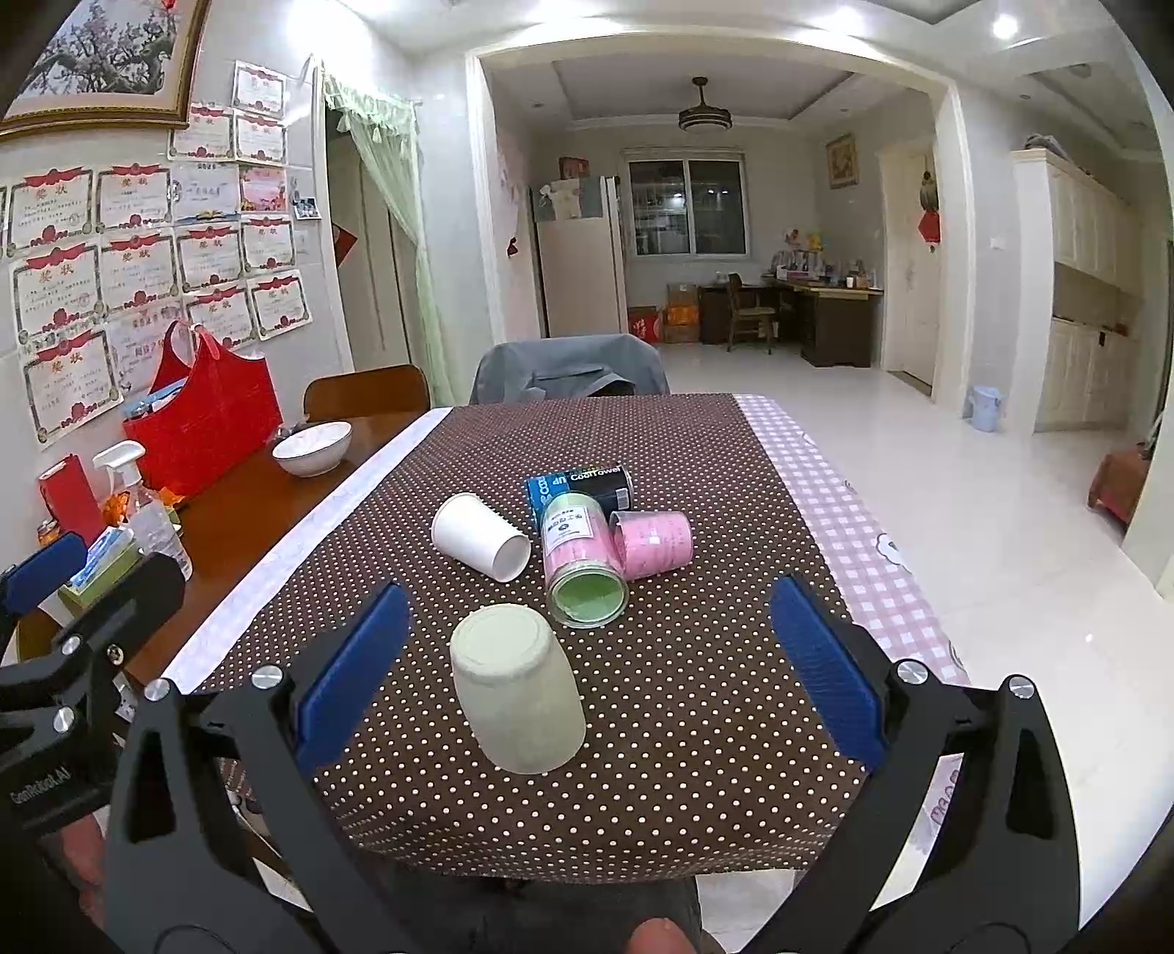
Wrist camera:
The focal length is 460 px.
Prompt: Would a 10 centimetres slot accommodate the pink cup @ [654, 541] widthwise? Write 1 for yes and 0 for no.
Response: 1

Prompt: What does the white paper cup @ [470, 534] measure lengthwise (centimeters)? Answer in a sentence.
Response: I make the white paper cup @ [470, 534] about 10.5 centimetres.

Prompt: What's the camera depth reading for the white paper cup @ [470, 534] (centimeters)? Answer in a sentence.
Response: That's 42.7 centimetres.

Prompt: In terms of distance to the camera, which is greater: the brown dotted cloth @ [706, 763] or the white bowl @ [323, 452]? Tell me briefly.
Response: The white bowl, by depth.

